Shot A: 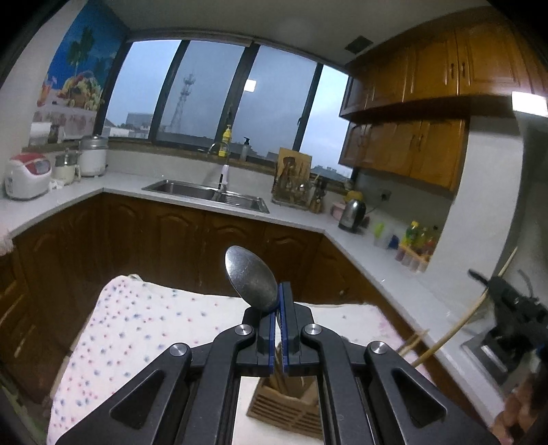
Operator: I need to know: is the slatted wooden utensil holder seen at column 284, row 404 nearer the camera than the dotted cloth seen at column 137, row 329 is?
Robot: yes
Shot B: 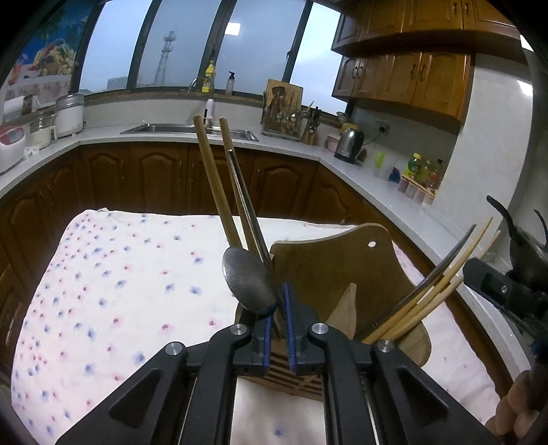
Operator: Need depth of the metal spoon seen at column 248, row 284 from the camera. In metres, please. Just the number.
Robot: 0.09
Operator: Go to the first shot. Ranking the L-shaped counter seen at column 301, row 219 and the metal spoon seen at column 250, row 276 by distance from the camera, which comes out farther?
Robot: L-shaped counter
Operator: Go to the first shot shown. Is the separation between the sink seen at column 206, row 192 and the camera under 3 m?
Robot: yes
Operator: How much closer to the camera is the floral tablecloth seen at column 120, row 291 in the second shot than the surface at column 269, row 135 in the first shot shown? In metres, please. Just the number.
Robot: 1.48
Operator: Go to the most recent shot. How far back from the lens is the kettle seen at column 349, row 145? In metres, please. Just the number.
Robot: 1.17
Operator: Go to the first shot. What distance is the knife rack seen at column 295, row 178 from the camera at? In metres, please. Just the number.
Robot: 1.54
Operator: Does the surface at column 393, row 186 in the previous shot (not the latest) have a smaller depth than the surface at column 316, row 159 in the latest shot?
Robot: no
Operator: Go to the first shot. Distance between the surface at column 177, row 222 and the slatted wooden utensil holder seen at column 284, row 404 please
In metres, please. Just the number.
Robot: 1.11
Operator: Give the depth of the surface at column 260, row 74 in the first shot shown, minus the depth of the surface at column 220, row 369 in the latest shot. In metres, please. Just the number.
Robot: 1.43
